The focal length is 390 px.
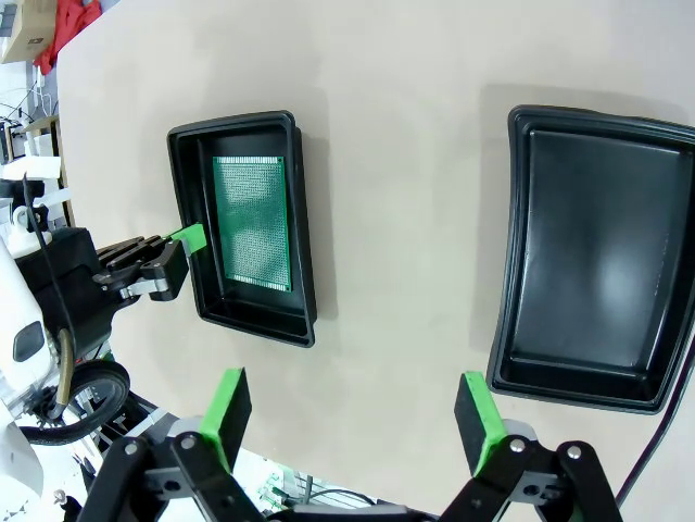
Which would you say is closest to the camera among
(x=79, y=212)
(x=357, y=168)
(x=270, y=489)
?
(x=357, y=168)

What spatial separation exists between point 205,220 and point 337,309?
152mm

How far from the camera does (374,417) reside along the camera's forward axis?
1.177 ft

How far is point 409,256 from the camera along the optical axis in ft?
0.933

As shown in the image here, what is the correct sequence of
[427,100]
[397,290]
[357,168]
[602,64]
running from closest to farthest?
[602,64] < [427,100] < [357,168] < [397,290]

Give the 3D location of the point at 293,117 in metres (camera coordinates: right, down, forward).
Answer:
(-0.037, -0.108, 0.257)

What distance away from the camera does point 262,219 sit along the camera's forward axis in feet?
1.093

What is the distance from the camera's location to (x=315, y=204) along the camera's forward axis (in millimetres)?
305

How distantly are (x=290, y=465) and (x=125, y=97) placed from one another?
0.495 meters

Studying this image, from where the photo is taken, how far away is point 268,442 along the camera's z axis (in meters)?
0.457

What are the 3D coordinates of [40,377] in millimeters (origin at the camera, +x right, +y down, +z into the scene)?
(-181, 62, 174)

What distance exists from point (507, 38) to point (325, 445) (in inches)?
16.48

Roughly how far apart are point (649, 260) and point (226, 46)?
0.368m

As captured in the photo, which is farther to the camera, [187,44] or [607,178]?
[187,44]

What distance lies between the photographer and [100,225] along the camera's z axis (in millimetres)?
472

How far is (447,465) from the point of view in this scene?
0.341m

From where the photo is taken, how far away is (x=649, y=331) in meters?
0.214

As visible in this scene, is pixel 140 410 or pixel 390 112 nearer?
pixel 390 112

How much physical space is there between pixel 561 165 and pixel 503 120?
0.047 metres

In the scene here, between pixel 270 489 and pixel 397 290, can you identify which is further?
pixel 270 489

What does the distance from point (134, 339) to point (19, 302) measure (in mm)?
422

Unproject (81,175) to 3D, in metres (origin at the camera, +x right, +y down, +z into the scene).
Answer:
(-0.381, -0.139, 0.458)

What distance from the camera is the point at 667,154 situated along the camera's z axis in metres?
0.174
